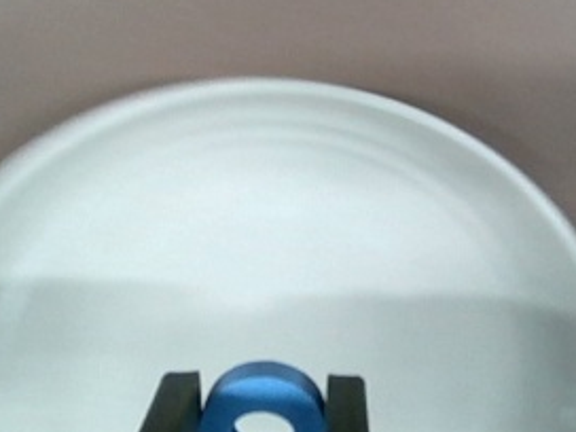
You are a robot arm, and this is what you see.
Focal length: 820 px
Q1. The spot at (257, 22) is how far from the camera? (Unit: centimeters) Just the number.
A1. 21.8

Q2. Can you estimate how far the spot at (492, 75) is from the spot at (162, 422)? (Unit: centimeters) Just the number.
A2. 13.3

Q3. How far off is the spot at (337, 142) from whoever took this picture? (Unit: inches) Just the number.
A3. 8.7

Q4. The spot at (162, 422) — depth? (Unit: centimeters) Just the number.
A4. 14.4

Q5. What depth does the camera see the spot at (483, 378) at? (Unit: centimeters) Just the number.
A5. 24.6

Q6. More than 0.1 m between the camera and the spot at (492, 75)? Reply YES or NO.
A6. YES

